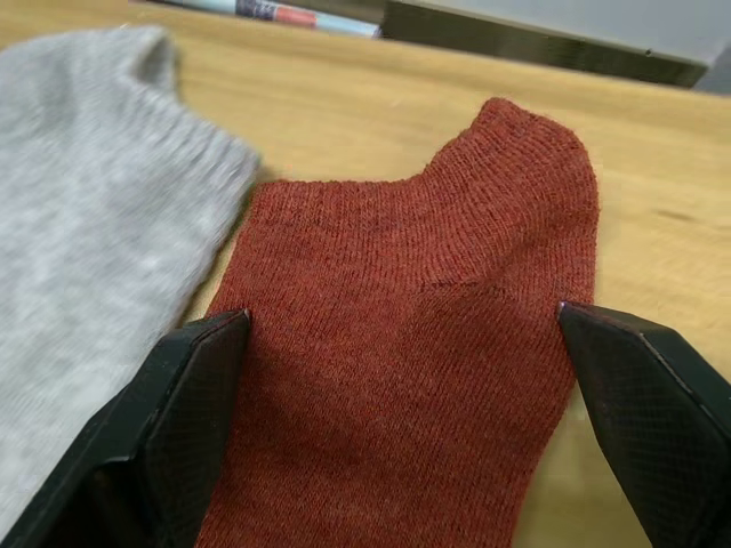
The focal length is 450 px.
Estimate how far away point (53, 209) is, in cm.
11.4
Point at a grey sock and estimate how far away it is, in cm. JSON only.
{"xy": [122, 187], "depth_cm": 11.3}
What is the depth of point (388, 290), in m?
0.103
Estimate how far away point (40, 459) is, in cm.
9.1
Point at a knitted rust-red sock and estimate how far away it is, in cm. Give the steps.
Pixel: (407, 381)
Edge pixels: (253, 318), (560, 334)
Span in the image = sqrt((560 - 253)^2 + (334 - 318)^2) = 307 px
Actual span: about 6.8 cm
Depth = focal length * actual span / span in the image = 450 * 6.8 / 307 = 10.0 cm
